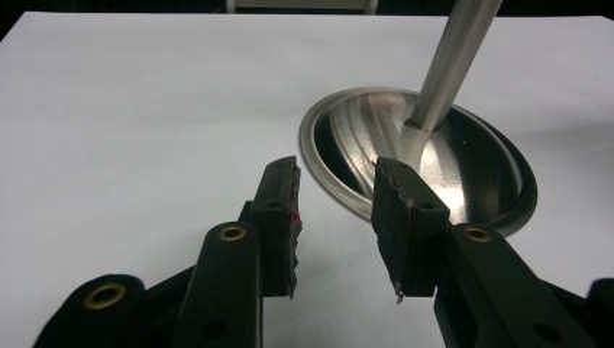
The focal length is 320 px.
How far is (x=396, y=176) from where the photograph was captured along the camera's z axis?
9.2cm

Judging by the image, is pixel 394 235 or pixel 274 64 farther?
pixel 274 64

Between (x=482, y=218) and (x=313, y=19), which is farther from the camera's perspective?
(x=313, y=19)

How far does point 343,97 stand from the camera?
0.769 feet

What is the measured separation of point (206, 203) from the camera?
0.15 meters

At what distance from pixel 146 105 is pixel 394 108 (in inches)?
6.68

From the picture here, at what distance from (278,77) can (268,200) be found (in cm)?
19.9

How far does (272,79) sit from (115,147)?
12.7 cm

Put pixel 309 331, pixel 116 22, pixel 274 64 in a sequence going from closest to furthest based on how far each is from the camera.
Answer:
pixel 309 331
pixel 274 64
pixel 116 22

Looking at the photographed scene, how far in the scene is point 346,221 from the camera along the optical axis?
0.16 metres

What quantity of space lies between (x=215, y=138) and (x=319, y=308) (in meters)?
0.12

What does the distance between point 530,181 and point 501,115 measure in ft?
0.28

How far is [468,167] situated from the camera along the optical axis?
18.3 cm

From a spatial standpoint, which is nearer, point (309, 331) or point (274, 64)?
point (309, 331)

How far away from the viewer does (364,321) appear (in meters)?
0.12

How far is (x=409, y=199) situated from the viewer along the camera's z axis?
0.08 metres

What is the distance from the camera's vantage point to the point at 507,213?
0.17m

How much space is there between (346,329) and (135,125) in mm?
167

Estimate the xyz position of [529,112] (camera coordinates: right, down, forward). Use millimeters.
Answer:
(185, -52, 259)

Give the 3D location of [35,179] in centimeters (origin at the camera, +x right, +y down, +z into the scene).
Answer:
(-13.4, 0.2, 15.4)

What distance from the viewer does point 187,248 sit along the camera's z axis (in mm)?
136

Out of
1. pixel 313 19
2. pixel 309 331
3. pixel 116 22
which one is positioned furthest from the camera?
pixel 313 19

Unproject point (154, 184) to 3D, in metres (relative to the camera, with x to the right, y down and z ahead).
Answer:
(-0.078, 0.005, 0.160)
